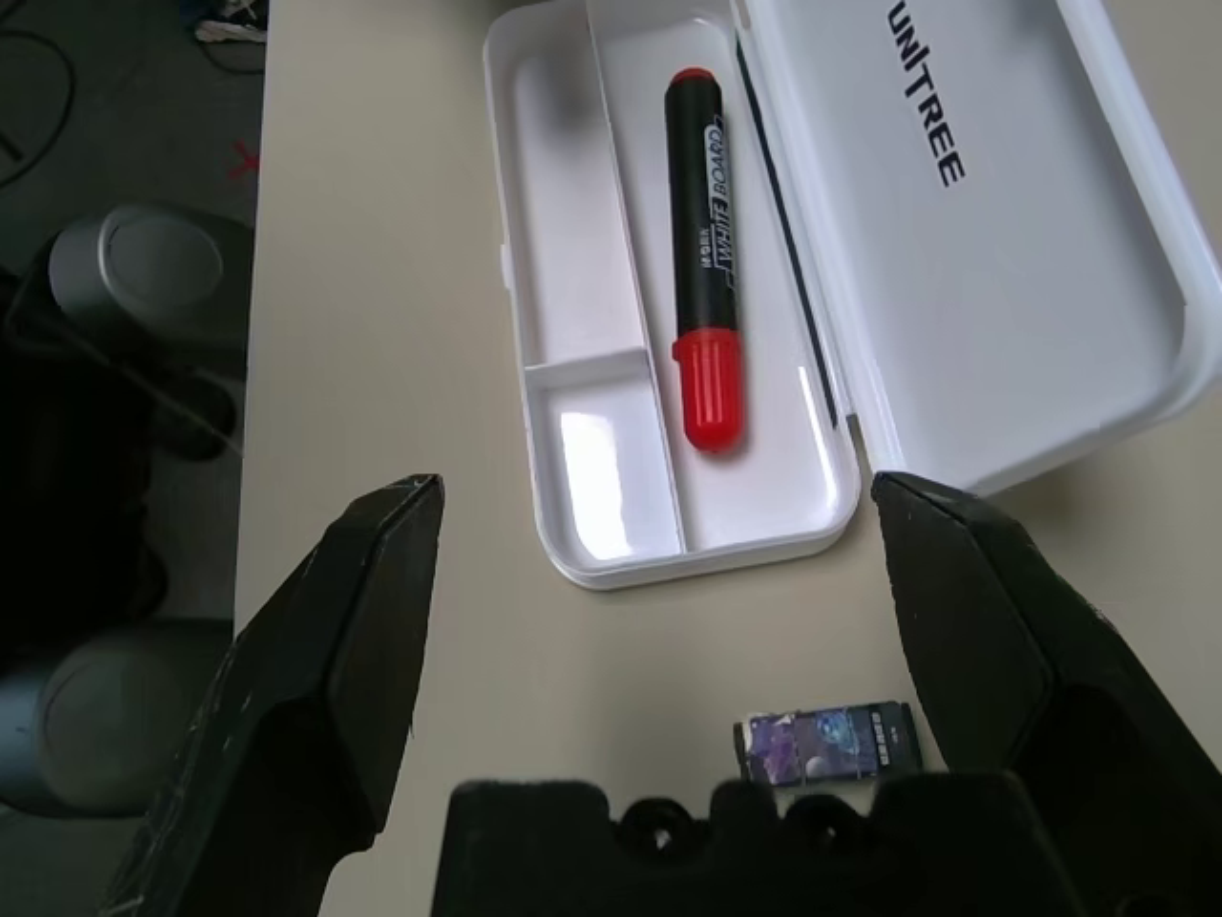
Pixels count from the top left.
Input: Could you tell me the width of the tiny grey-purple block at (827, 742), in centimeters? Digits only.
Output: 1.6
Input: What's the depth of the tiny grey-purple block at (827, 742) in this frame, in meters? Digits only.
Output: 0.177
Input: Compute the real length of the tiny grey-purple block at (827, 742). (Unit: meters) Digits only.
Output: 0.041
